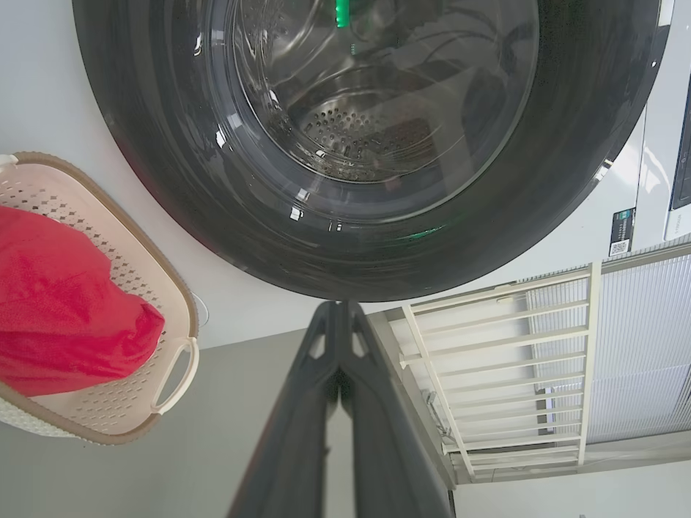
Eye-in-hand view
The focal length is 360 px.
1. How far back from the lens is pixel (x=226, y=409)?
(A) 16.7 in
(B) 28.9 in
B
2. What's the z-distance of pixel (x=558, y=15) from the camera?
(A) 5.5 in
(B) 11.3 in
B
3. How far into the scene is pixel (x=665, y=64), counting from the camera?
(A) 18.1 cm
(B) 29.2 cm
B
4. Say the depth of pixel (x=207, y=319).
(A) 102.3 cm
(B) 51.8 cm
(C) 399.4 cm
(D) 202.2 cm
B
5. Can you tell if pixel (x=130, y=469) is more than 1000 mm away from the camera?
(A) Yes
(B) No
B
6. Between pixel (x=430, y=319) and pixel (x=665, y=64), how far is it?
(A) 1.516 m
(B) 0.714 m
A
